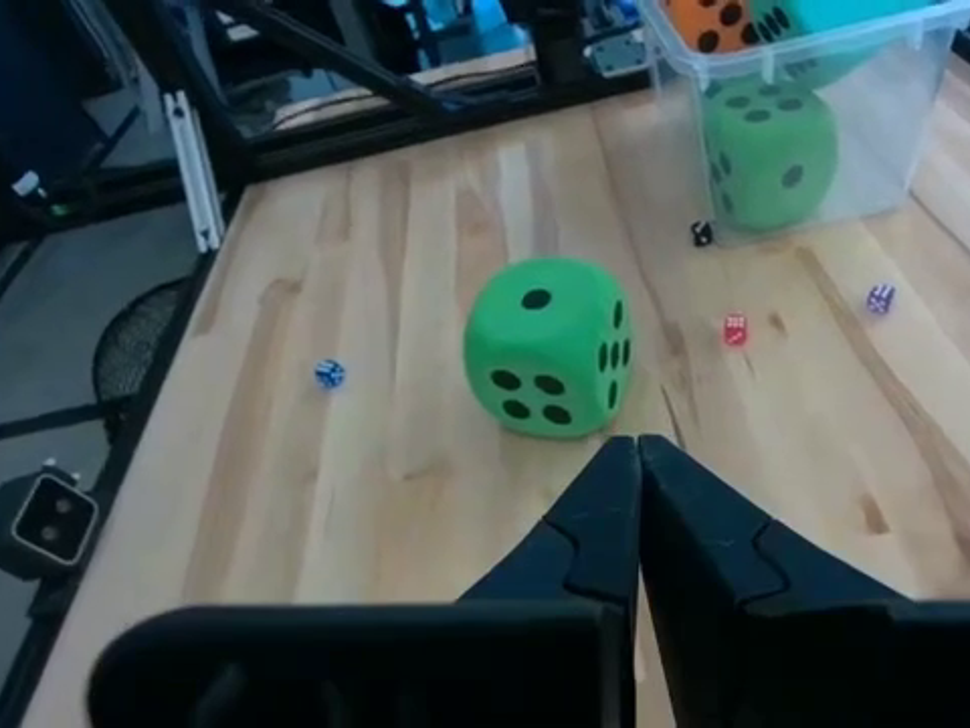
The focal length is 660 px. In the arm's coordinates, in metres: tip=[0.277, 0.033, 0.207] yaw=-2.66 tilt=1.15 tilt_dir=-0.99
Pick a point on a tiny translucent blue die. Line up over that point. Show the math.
Tiny translucent blue die: pixel (882, 294)
Spot straight below the gripper: below the image
Error right in the image ≈ 0.133 m
Error up in the image ≈ 0.256 m
Image right, in the arm's axes = (cos(yaw), sin(yaw)) = (cos(-2.66), sin(-2.66)) = (-0.886, -0.463)
Image up, in the arm's axes = (-sin(yaw), cos(yaw)) = (0.463, -0.886)
Move = error right · image right + error up · image up = 0.133 · (-0.886, -0.463) + 0.256 · (0.463, -0.886) = (0.001, -0.288) m
Target = tip + move = (0.277, 0.033) + (0.001, -0.288) = (0.278, -0.255) m
Distance to move = √(0.001² + (-0.288)²) = 0.288 m
Lined up already (within 0.02 m)? 0.288 ≥ 0.02, so no
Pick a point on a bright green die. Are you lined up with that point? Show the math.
Bright green die: pixel (550, 326)
Spot straight below the gripper: below the image
Error right in the image ≈ -0.060 m
Error up in the image ≈ 0.193 m
Image right, in the arm's axes = (cos(yaw), sin(yaw)) = (cos(-2.66), sin(-2.66)) = (-0.886, -0.463)
Image up, in the arm's axes = (-sin(yaw), cos(yaw)) = (0.463, -0.886)
Move = error right · image right + error up · image up = -0.060 · (-0.886, -0.463) + 0.193 · (0.463, -0.886) = (0.143, -0.143) m
Target = tip + move = (0.277, 0.033) + (0.143, -0.143) = (0.420, -0.110) m
Distance to move = √(0.143² + (-0.143)²) = 0.202 m
Lined up (within 0.02 m)? 0.202 ≥ 0.02, so no
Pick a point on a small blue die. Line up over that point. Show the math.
Small blue die: pixel (330, 373)
Spot straight below the gripper: below the image
Error right in the image ≈ -0.237 m
Error up in the image ≈ 0.252 m
Image right, in the arm's axes = (cos(yaw), sin(yaw)) = (cos(-2.66), sin(-2.66)) = (-0.886, -0.463)
Image up, in the arm's axes = (-sin(yaw), cos(yaw)) = (0.463, -0.886)
Move = error right · image right + error up · image up = -0.237 · (-0.886, -0.463) + 0.252 · (0.463, -0.886) = (0.327, -0.114) m
Target = tip + move = (0.277, 0.033) + (0.327, -0.114) = (0.604, -0.081) m
Distance to move = √(0.327² + (-0.114)²) = 0.346 m
Lined up already (within 0.02 m)? 0.346 ≥ 0.02, so no
